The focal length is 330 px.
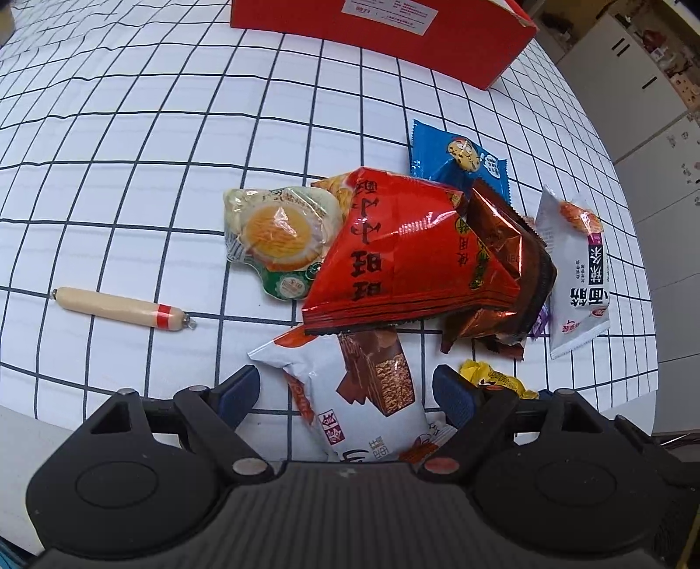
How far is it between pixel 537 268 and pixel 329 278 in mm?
114

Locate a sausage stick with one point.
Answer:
(122, 309)

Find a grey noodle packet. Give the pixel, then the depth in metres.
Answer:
(577,271), 0.195 metres

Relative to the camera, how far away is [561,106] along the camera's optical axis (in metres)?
0.35

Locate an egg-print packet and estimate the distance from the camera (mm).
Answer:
(279,235), 145 mm

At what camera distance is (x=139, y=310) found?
0.452 feet

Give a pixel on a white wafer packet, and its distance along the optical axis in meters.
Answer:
(351, 406), 0.136 meters

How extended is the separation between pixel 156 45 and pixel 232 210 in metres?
0.21

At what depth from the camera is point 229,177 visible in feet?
0.59

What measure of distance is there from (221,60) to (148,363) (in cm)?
23.3

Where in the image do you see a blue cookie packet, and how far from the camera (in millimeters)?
(460,158), 183 millimeters

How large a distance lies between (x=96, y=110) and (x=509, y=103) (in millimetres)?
405

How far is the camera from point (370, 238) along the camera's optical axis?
13.0 cm

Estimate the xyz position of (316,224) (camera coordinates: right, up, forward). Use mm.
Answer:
(-13, 31, 148)

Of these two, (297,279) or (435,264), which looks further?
(297,279)

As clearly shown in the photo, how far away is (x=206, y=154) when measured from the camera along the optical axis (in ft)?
0.59

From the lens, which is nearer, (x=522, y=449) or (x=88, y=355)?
(x=522, y=449)

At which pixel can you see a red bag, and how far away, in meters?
(406, 253), 0.130 meters

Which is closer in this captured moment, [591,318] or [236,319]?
[236,319]

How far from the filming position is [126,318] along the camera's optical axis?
137 mm

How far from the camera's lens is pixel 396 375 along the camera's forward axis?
0.15m

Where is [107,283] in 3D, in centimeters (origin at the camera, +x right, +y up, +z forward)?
(-12.9, 0.4, 14.3)

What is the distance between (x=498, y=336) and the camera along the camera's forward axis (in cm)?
16.8
